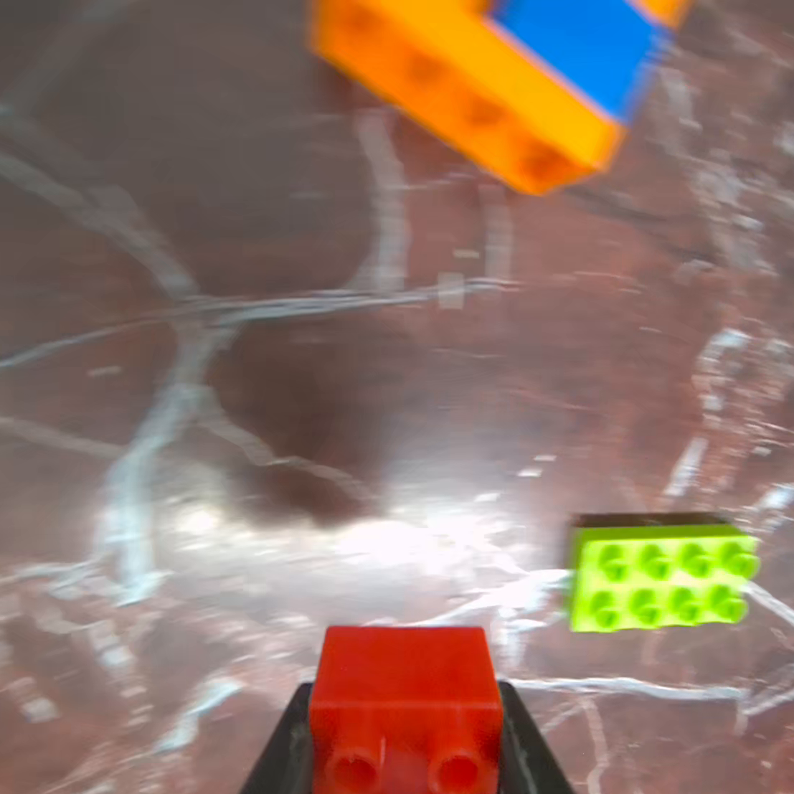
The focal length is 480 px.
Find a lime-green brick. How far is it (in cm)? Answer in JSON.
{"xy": [655, 575], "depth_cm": 16.3}
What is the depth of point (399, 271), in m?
0.131
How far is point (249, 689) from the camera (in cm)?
15.4
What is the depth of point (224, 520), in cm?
13.8
